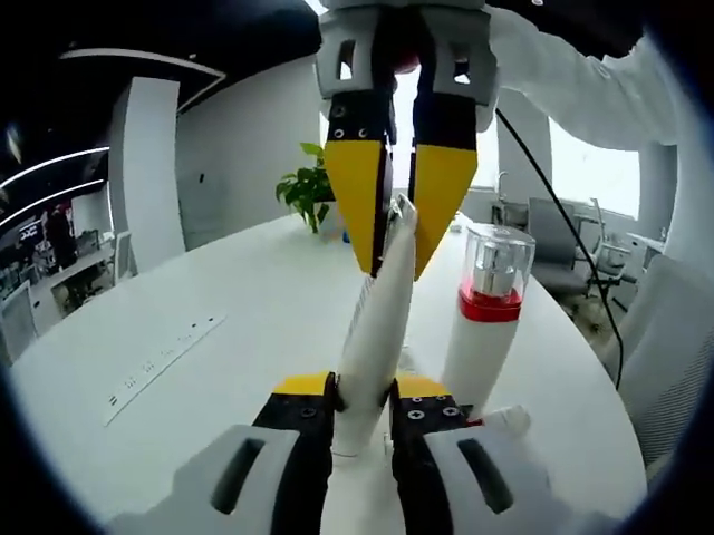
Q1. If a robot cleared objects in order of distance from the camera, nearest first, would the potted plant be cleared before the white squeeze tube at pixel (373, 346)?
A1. No

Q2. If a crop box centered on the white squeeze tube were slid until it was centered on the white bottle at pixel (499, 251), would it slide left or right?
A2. Right

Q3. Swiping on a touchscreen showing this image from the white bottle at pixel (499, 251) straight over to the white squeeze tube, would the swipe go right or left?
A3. Left

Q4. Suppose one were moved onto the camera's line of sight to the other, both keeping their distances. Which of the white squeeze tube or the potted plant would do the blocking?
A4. The white squeeze tube

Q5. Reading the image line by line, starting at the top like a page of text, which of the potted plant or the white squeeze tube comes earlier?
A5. The potted plant

